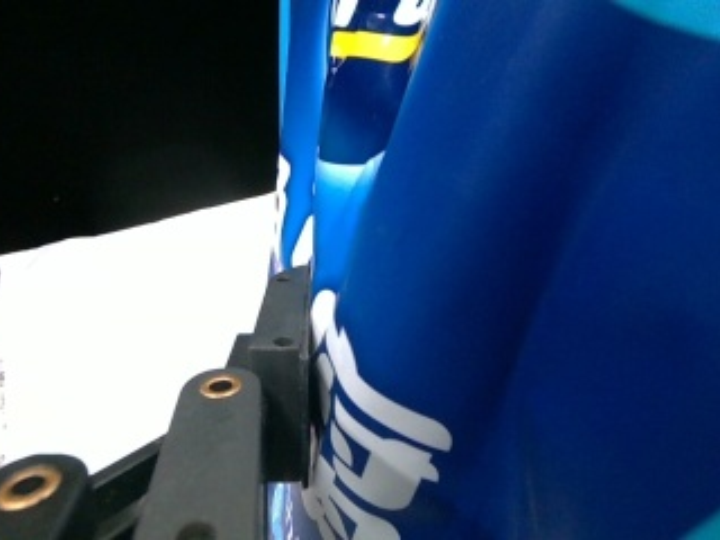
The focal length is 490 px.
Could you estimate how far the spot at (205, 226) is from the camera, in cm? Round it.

58 centimeters

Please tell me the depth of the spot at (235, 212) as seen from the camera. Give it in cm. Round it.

61 centimeters

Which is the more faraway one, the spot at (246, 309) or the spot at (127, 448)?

the spot at (246, 309)

